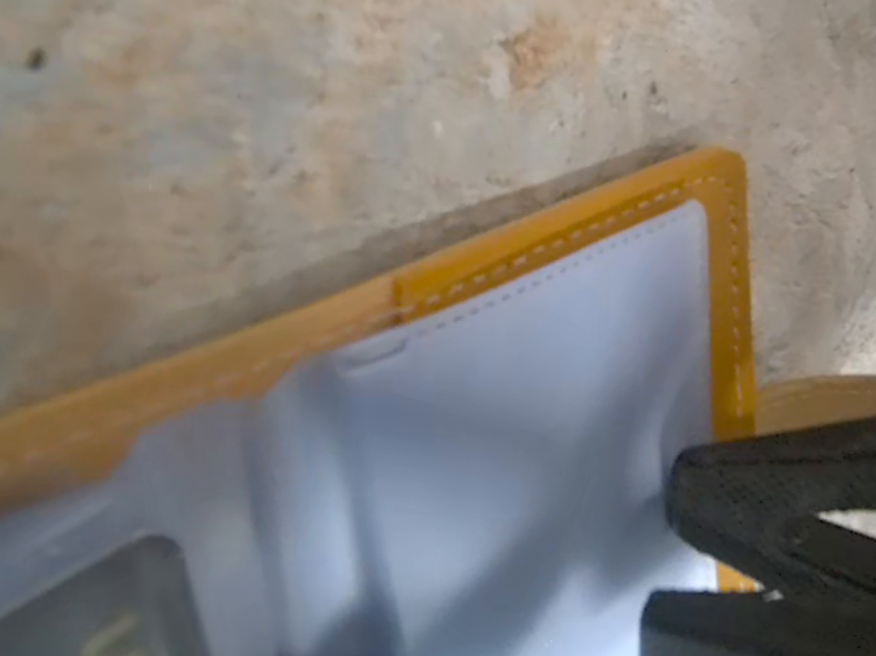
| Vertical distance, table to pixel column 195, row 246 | 0 cm |
